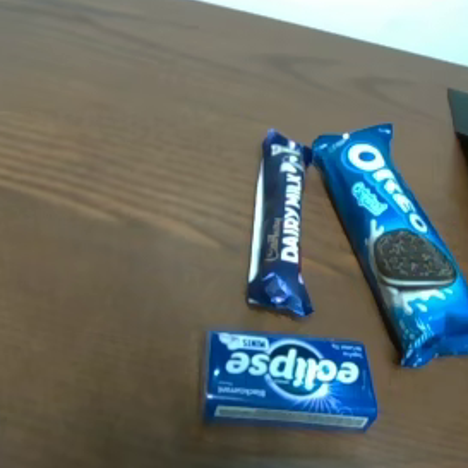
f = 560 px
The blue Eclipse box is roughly 4.0 cm across.
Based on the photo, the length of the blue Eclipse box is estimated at 7.5 cm.
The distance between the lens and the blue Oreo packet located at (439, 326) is 27.0 cm.
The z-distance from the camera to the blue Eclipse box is 24.6 cm.
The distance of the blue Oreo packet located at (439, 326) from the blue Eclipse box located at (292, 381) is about 8.0 cm.
